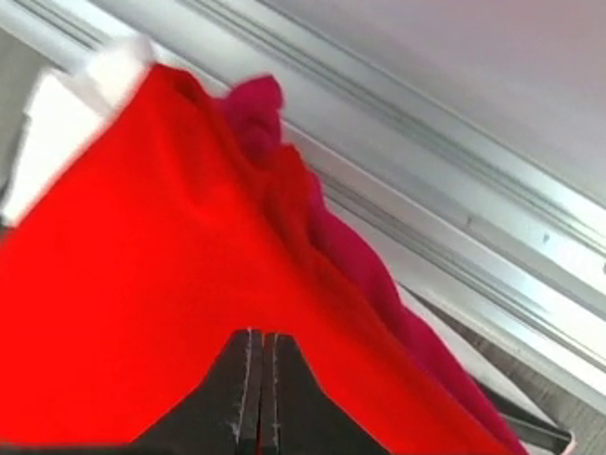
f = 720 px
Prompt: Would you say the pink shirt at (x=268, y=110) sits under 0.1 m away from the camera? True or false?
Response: false

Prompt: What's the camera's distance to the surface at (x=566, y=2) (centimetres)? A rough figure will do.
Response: about 28 cm

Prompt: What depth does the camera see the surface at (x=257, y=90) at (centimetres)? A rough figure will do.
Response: about 24 cm

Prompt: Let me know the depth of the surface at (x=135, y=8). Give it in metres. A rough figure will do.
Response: about 0.33 m

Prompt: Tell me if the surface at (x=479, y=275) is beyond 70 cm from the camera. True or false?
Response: false

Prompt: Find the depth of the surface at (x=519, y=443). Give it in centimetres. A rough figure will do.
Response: about 23 cm

